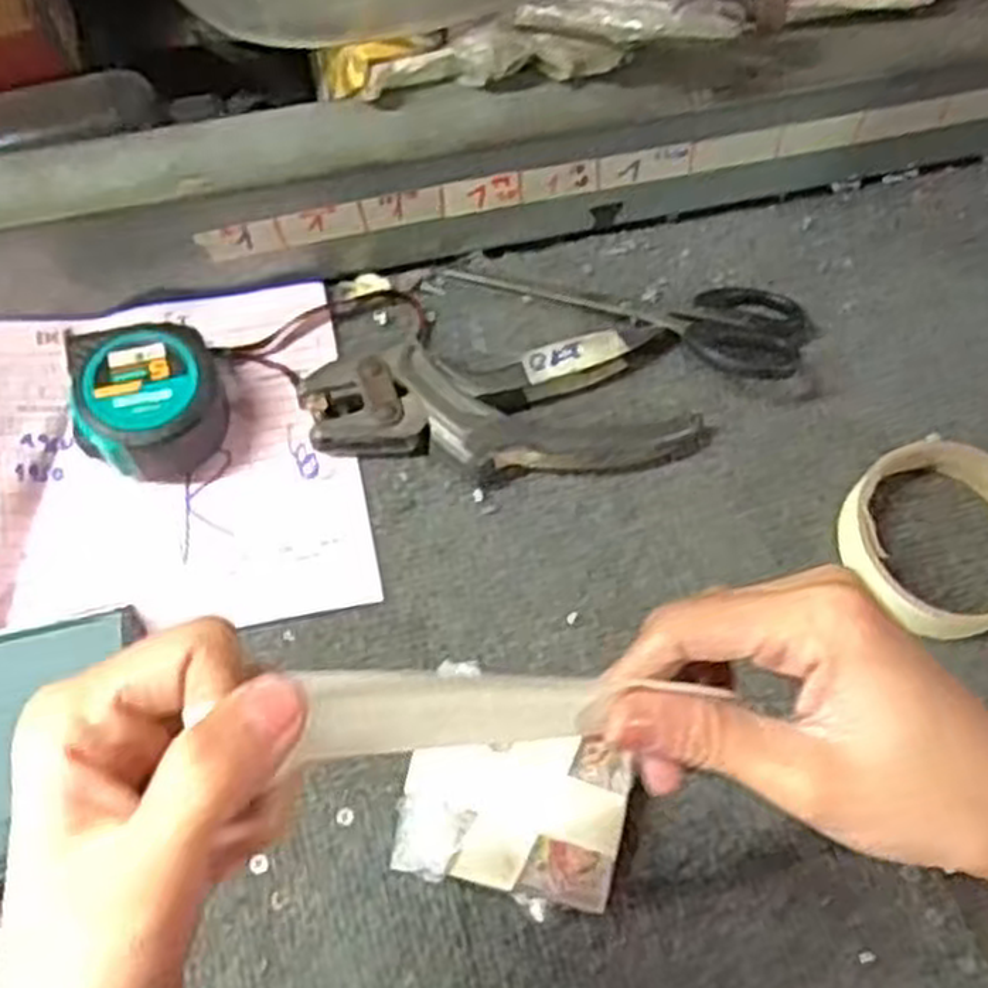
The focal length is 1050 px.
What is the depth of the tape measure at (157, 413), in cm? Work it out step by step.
Opposite edges: (69, 402), (229, 403)
Actual size parallel to the image plane ≈ 7.0 cm
Size in the image = √((229 − 69)² + (403 − 402)²) = 160 px
Distance = focal length × actual size ÷ size in the image = 1050 × 7.0 ÷ 160 = 45.9 cm
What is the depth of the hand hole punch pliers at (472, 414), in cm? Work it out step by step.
Opposite edges: (311, 438), (702, 417)
Actual size parallel to the image plane ≈ 17.9 cm
Size in the image = √((702 − 311)² + (438 − 417)²) = 392 px
Distance = focal length × actual size ÷ size in the image = 1050 × 17.9 ÷ 392 = 47.9 cm
